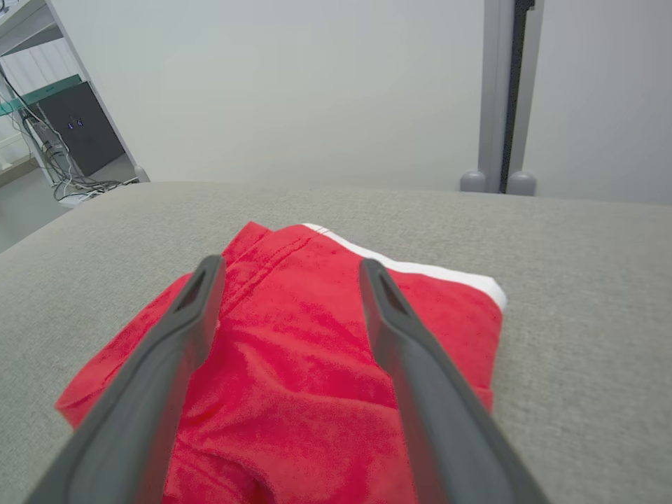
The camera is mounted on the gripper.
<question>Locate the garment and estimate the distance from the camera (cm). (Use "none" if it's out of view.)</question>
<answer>[304, 350], 15.7cm</answer>
